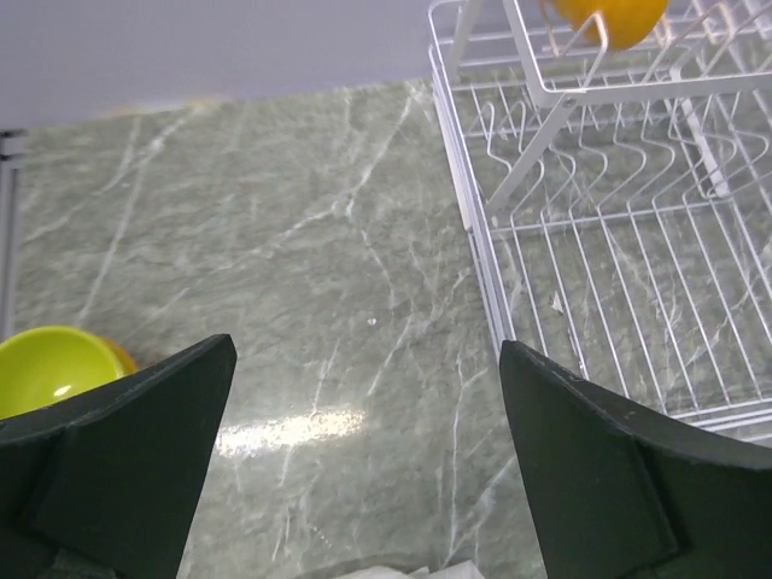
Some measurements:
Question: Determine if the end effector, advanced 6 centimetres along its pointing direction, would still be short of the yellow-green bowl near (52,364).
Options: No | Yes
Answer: Yes

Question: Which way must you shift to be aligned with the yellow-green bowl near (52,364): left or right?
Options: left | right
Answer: left

